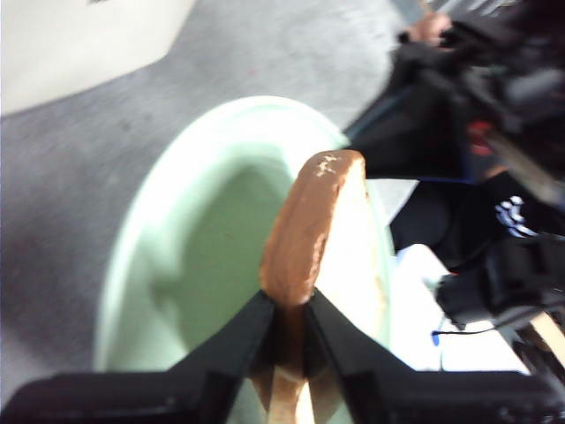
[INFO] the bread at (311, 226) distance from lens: 0.12 m
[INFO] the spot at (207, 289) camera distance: 0.19 m
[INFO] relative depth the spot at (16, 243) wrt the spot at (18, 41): 0.05 m
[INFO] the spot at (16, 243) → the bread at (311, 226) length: 0.24 m
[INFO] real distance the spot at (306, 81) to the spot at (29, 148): 0.34 m
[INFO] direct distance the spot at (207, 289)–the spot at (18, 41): 0.18 m
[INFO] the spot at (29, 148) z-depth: 0.30 m
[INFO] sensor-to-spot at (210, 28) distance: 0.46 m
